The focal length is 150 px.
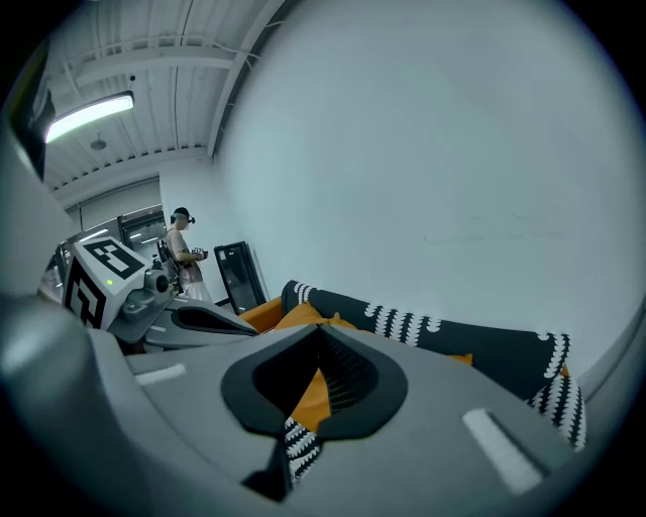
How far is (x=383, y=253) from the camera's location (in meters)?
0.563

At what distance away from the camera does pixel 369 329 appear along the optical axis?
59.7 centimetres

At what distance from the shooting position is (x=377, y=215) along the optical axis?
53.6 cm

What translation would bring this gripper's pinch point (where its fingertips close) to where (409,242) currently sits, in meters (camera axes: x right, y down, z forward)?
(0.295, -0.105, 0.371)

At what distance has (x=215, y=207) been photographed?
7.205 ft

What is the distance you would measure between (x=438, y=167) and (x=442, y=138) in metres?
0.085

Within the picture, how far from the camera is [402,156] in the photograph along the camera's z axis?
40.1 cm

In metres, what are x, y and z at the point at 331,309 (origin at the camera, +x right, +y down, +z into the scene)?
(0.038, 0.265, 0.766)

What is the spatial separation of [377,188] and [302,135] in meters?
0.524

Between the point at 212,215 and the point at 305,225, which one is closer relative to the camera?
the point at 305,225

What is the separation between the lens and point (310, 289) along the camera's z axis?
94.3cm

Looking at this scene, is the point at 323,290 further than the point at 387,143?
Yes

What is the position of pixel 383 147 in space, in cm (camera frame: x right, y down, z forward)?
(19.9, -37.4, 43.4)

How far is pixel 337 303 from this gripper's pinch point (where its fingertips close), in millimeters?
671

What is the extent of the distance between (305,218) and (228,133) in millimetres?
1871

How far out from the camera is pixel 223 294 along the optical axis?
226.8cm

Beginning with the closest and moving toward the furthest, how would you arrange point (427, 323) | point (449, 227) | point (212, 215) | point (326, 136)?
point (449, 227)
point (427, 323)
point (326, 136)
point (212, 215)

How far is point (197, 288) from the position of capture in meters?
1.368

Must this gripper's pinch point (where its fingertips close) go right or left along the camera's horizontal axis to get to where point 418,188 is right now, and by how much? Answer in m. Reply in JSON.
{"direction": "right", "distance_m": 0.296}

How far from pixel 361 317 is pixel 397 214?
44.5cm

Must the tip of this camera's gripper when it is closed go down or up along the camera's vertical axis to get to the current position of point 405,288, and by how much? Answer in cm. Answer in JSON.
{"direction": "down", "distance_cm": 6.0}

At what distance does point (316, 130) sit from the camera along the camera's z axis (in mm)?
601

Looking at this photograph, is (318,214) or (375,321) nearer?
(375,321)

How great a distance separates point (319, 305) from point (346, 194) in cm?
59.2

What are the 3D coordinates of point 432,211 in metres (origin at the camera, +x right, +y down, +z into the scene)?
(0.326, -0.141, 0.394)

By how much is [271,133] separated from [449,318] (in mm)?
1404

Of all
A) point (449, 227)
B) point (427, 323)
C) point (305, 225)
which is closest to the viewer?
point (449, 227)
